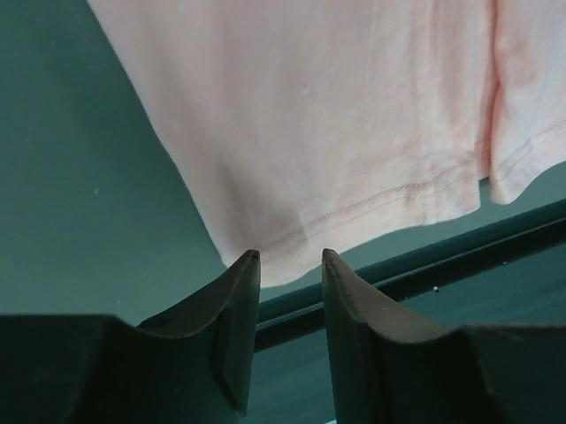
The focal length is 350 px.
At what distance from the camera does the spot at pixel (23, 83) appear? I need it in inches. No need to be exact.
roughly 4 in
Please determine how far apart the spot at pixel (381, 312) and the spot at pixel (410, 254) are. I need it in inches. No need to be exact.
roughly 6 in
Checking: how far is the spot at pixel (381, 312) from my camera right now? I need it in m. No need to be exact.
roughly 0.08 m
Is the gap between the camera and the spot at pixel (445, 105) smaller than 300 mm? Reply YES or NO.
YES
